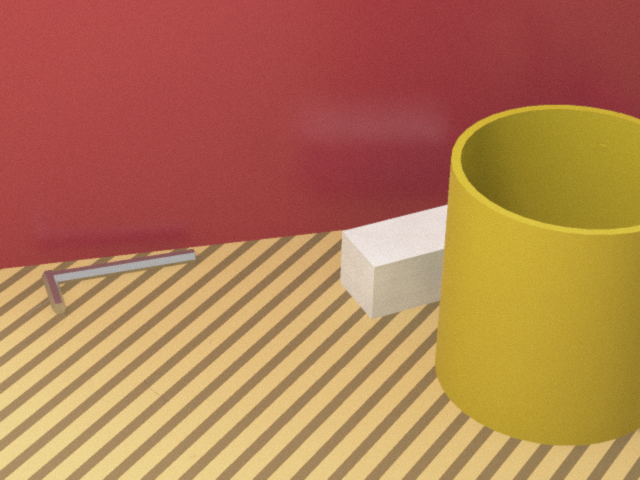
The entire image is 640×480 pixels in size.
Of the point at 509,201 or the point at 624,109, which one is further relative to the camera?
the point at 624,109

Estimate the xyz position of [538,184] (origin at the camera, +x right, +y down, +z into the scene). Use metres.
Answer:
(0.078, -0.020, 0.571)

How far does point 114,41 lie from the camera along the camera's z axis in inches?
22.53

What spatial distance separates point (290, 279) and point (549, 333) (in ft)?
0.44

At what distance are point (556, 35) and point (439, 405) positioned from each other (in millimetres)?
158

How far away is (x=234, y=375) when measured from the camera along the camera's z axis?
0.56 metres

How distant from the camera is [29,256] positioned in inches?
24.14

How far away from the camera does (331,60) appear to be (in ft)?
1.96

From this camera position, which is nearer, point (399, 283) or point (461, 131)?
point (399, 283)

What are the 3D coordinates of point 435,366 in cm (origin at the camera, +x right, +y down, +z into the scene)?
(4.1, 4.5, 56.8)

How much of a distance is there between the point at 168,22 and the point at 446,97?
0.12m

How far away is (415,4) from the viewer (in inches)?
23.35

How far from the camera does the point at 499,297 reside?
0.51 m

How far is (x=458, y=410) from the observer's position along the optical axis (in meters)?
0.55

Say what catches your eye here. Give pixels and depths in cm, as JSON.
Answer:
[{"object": "mug", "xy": [540, 284], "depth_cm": 50.2}]

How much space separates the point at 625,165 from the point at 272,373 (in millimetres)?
143

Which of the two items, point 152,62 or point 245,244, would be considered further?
point 245,244

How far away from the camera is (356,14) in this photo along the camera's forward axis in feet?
1.93
